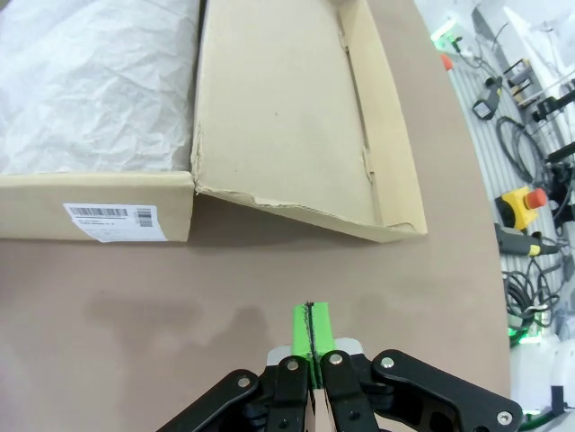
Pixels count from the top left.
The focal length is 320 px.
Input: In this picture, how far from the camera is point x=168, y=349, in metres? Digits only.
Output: 0.216
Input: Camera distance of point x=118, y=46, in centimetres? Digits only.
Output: 15.6
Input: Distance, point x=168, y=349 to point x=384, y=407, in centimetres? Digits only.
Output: 17.5
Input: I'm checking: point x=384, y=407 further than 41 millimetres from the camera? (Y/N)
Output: Y.
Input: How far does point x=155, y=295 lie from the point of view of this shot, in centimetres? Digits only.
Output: 22.2
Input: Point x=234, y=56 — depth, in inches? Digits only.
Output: 6.7
